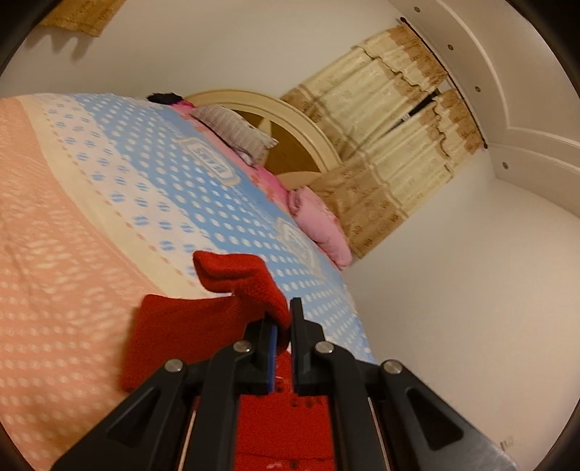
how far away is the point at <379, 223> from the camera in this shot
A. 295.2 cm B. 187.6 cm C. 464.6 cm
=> B
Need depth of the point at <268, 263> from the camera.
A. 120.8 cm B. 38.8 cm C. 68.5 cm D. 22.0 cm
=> C
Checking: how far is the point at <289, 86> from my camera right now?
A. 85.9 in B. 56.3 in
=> B
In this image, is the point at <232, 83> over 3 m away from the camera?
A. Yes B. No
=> B
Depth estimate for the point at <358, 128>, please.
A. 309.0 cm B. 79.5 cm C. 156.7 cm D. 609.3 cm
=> C
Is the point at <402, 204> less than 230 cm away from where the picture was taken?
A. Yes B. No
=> A
